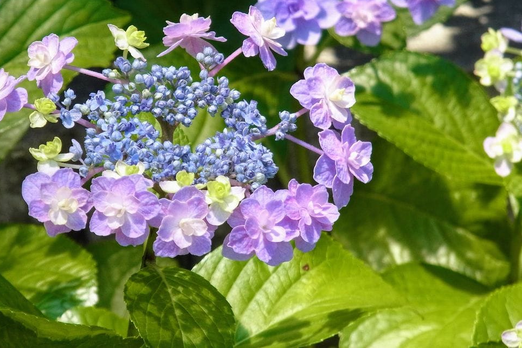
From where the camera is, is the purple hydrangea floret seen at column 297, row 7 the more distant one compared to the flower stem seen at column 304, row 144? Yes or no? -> Yes.
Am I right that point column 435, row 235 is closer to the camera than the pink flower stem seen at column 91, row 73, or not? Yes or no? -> No.
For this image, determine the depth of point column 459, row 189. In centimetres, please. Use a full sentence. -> The estimated depth of point column 459, row 189 from the camera is 74.3 cm.
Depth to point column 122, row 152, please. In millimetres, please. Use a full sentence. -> Point column 122, row 152 has a depth from the camera of 479 mm.
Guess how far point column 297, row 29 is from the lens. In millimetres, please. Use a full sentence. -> From the lens, point column 297, row 29 is about 633 mm away.
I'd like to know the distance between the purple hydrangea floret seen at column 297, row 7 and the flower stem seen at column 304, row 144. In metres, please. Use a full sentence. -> The estimated distance from the flower stem seen at column 304, row 144 to the purple hydrangea floret seen at column 297, row 7 is 0.142 m.
